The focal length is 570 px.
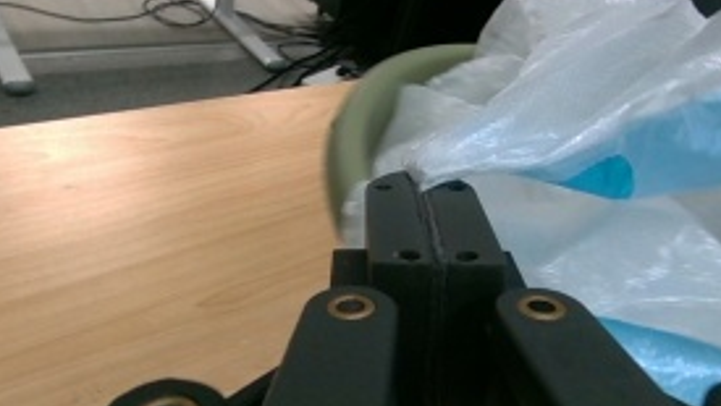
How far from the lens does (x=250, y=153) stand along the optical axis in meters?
0.479

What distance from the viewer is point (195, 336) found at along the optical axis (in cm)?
32.7

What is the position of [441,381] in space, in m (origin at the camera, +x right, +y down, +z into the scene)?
(0.013, 0.028, 0.087)

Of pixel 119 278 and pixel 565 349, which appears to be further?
pixel 119 278

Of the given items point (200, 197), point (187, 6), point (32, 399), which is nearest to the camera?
point (32, 399)

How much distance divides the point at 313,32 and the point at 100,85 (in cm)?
86.1

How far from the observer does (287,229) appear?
1.372ft

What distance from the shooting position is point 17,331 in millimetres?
301

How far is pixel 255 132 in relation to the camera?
0.506 m

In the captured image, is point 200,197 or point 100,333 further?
point 200,197

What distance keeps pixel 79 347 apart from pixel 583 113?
28.2 cm

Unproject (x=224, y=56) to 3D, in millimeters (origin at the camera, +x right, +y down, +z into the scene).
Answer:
(-449, -483, 1930)

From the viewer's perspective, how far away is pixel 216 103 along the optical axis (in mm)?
523

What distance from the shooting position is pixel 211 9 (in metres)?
2.115

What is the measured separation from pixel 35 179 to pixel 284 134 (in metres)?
0.200

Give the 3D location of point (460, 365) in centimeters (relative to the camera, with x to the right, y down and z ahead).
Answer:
(1.5, 2.5, 8.6)

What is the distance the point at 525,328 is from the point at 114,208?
0.371 m

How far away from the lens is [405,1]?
5.617 feet

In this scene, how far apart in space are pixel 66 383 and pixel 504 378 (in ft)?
0.905

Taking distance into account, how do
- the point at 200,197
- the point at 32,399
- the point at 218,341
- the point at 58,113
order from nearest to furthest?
the point at 32,399 < the point at 218,341 < the point at 200,197 < the point at 58,113

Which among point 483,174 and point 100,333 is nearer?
point 483,174

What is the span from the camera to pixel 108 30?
1858 mm
